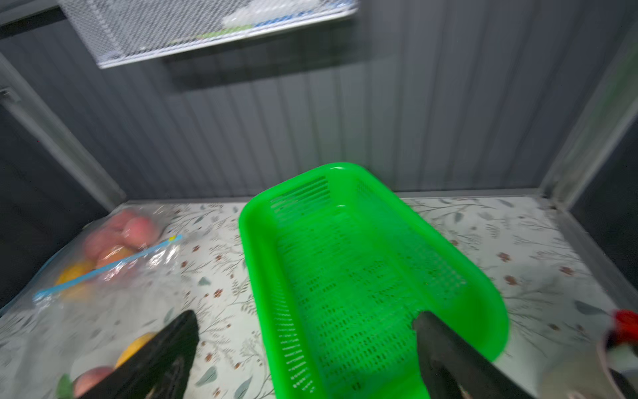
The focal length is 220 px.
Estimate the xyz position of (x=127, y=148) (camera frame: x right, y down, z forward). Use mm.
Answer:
(-495, -120, 610)

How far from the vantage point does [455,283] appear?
282 millimetres

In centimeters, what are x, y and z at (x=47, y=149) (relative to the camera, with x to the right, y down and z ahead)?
(-71.1, -11.8, 60.5)

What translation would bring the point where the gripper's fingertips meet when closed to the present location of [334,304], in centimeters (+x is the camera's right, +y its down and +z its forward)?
(4.0, 11.6, 27.2)

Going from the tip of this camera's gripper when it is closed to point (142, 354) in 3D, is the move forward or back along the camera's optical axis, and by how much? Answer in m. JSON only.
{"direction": "back", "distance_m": 0.025}

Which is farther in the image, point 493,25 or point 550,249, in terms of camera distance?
point 550,249

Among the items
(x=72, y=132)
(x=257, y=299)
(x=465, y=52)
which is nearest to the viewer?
(x=257, y=299)

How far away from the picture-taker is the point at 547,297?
12.66 inches

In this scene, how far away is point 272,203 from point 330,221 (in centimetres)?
13.3

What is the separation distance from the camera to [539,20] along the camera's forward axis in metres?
0.321

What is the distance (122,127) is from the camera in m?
0.568

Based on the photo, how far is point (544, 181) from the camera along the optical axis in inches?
18.42

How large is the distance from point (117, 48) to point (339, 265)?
48.0 centimetres

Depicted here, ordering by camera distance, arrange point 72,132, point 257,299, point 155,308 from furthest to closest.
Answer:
1. point 72,132
2. point 155,308
3. point 257,299

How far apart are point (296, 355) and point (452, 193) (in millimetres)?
449

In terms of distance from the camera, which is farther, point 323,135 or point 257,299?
point 323,135

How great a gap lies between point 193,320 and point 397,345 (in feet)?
1.032

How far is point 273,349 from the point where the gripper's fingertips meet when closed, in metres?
0.182

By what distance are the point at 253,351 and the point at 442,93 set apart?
0.513 metres

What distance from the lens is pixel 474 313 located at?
0.259 metres

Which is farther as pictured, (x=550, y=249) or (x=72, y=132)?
(x=72, y=132)

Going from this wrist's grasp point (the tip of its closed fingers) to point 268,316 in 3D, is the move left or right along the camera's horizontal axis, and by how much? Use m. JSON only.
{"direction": "left", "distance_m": 0.051}

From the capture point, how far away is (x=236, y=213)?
58.3 cm

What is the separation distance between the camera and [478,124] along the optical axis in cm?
42.1

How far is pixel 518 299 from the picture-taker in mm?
328

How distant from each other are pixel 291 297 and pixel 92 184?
0.742 m

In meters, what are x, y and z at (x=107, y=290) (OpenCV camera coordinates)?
(-0.433, 0.190, 0.479)
